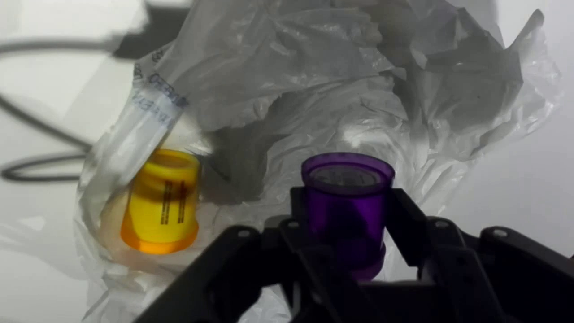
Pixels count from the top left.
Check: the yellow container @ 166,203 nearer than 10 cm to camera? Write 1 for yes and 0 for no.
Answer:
0
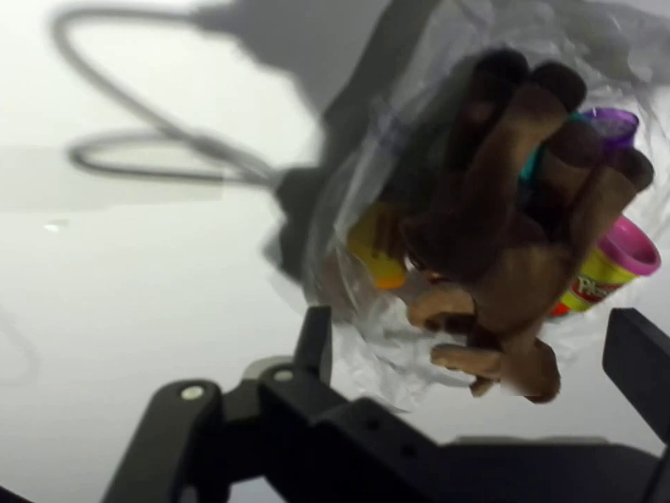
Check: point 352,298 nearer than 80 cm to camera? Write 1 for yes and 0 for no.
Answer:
1
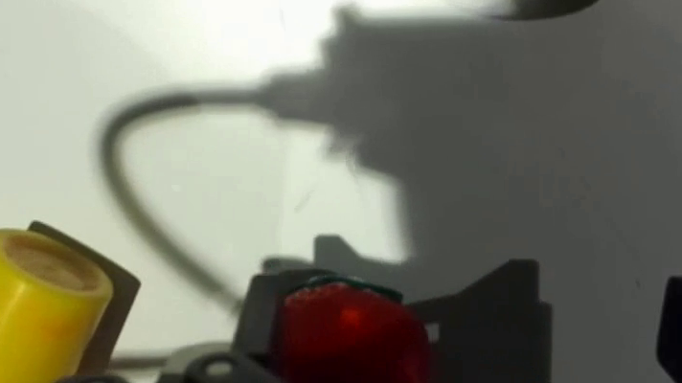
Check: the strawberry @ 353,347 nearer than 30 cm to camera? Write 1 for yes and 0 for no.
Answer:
1
